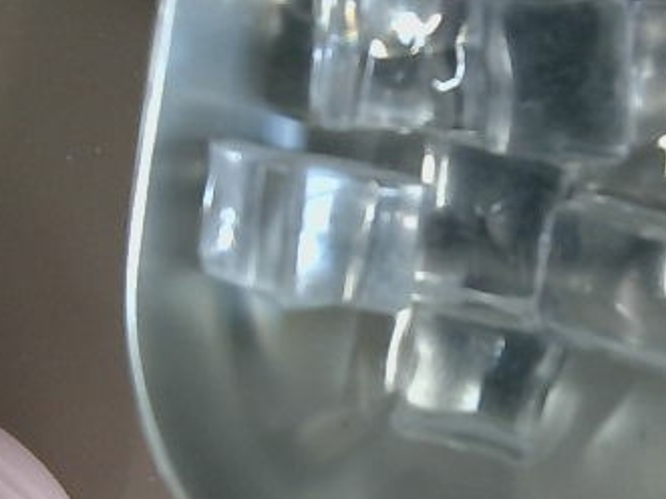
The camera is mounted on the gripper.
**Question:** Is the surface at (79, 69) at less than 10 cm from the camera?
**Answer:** no

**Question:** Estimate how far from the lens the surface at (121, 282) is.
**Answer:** approximately 32.5 cm

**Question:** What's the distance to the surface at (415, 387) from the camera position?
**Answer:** approximately 16.4 cm

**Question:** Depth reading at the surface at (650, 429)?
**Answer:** approximately 16.7 cm

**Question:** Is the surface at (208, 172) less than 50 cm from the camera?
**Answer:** yes

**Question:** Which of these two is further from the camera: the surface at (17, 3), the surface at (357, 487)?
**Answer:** the surface at (17, 3)

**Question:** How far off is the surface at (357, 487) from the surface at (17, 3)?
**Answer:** approximately 20.9 cm

